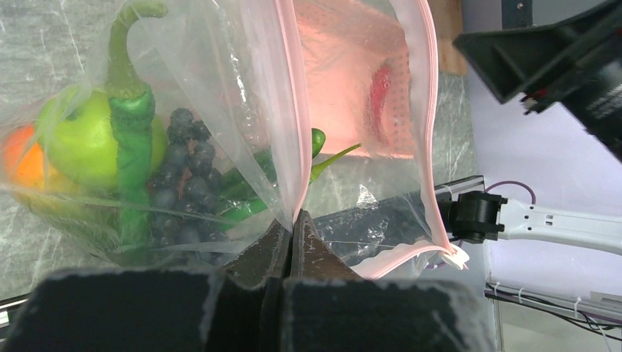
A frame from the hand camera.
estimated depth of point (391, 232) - 583 mm.
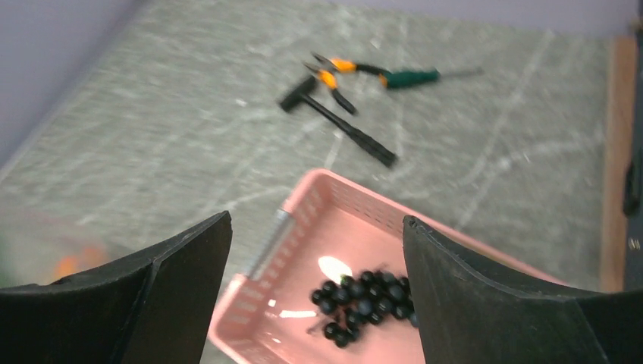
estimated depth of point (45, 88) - 607 mm.
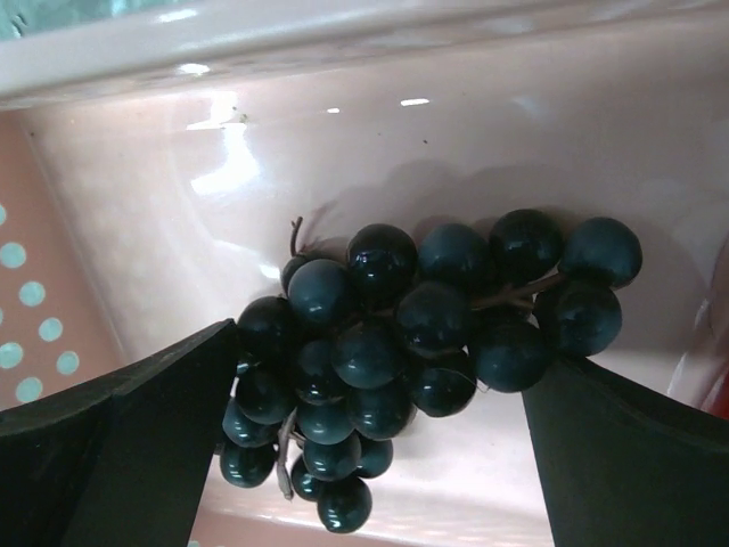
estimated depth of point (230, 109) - 143 mm.
